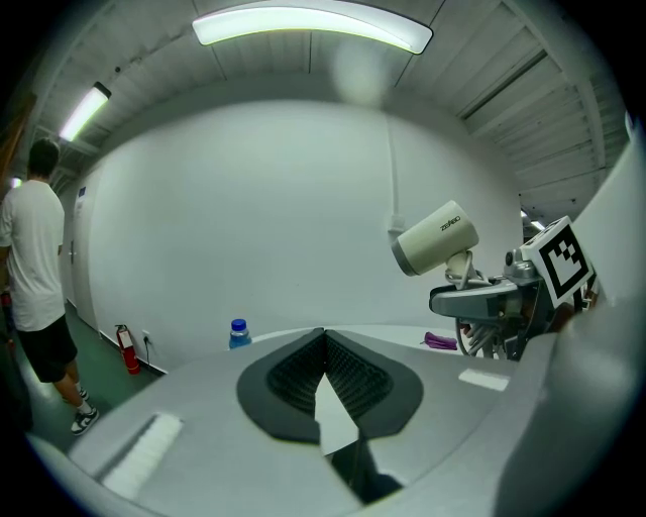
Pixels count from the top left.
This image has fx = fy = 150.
Where in the image can you see the dryer? Answer: [436, 239]
What's the depth of pixel [340, 312] in this frame? Answer: 82.3 centimeters
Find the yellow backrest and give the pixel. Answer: not in the image
